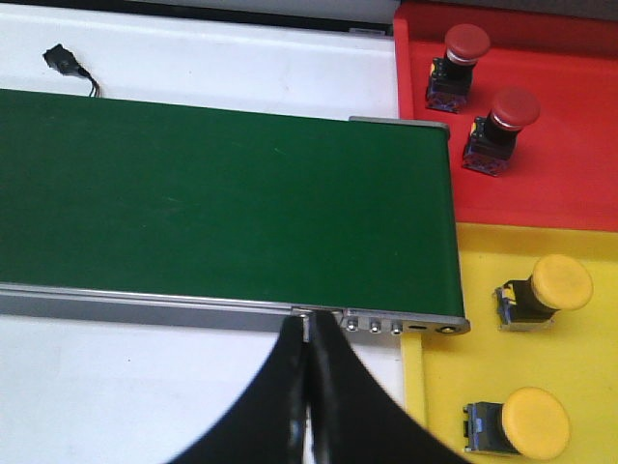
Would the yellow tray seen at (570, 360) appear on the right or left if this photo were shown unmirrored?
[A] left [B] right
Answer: [B] right
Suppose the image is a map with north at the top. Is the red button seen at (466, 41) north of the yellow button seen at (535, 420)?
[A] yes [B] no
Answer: [A] yes
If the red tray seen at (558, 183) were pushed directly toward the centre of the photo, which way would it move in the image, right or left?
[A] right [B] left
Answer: [B] left
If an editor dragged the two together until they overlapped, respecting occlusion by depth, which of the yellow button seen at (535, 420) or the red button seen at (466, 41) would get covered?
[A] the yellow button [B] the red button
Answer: [B] the red button
